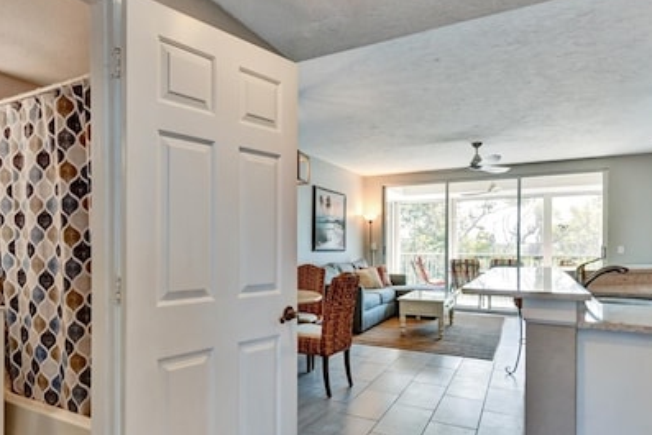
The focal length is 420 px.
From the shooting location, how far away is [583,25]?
2736mm

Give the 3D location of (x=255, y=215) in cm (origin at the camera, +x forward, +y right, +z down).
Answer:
(174, -30, -1)

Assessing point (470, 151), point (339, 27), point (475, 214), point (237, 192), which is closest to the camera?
point (237, 192)

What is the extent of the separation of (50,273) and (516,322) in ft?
20.5

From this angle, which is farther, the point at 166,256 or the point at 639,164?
the point at 639,164

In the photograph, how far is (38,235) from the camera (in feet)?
7.05

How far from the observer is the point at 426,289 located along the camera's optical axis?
7.38 metres

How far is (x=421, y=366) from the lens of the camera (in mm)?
4317

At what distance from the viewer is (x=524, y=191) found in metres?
7.66

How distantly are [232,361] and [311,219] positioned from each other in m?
4.93

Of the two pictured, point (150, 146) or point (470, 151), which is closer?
point (150, 146)

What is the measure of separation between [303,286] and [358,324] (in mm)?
1130

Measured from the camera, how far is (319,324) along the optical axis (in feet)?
12.6

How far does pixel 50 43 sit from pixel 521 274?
10.0ft

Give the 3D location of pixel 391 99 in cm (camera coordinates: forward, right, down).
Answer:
(401, 58, -109)

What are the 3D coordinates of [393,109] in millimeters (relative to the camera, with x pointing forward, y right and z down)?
(4308, 638, -1071)

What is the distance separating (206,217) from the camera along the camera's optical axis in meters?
1.54

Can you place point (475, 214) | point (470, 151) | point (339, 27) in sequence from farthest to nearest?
point (475, 214) > point (470, 151) > point (339, 27)

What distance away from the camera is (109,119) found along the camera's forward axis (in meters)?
1.33

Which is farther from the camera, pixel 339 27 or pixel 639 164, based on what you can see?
pixel 639 164

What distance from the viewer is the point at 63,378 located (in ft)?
6.78

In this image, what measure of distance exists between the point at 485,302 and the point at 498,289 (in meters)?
5.90

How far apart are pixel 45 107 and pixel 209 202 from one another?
1311mm
